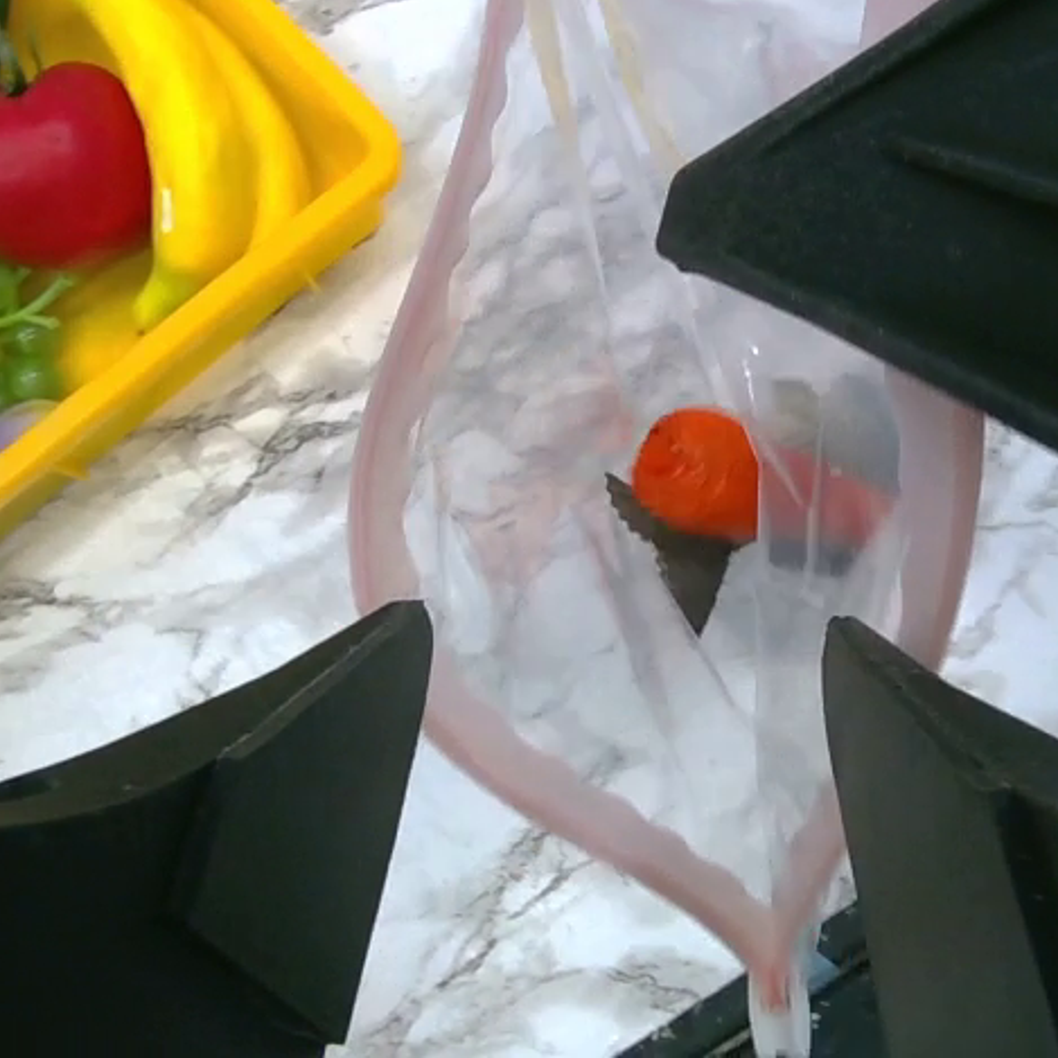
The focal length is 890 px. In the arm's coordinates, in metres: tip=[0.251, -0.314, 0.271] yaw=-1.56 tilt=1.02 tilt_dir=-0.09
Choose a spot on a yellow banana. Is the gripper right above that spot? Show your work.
Yellow banana: pixel (201, 154)
Spot straight below the gripper: (555, 645)
Offset right in the image ≈ -0.139 m
Offset up in the image ≈ 0.184 m
Image right, in the arm's axes = (cos(yaw), sin(yaw)) = (cos(-1.56), sin(-1.56)) = (0.011, -1.000)
Image up, in the arm's axes = (-sin(yaw), cos(yaw)) = (1.000, 0.011)
Move = offset right · image right + offset up · image up = -0.139 · (0.011, -1.000) + 0.184 · (1.000, 0.011) = (0.182, 0.141) m
Goal = tip + move = (0.251, -0.314) + (0.182, 0.141) = (0.433, -0.173) m
Distance to move = √(0.182² + 0.141²) = 0.230 m
Lined up (within 0.02 m)? 0.230 ≥ 0.02, so no
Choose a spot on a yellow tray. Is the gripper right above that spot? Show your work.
Yellow tray: pixel (350, 145)
Spot straight below the gripper: (555, 645)
Offset right in the image ≈ -0.088 m
Offset up in the image ≈ 0.203 m
Image right, in the arm's axes = (cos(yaw), sin(yaw)) = (cos(-1.56), sin(-1.56)) = (0.011, -1.000)
Image up, in the arm's axes = (-sin(yaw), cos(yaw)) = (1.000, 0.011)
Move = offset right · image right + offset up · image up = -0.088 · (0.011, -1.000) + 0.203 · (1.000, 0.011) = (0.202, 0.090) m
Goal = tip + move = (0.251, -0.314) + (0.202, 0.090) = (0.453, -0.224) m
Distance to move = √(0.202² + 0.090²) = 0.221 m
Lined up (within 0.02 m)? 0.221 ≥ 0.02, so no
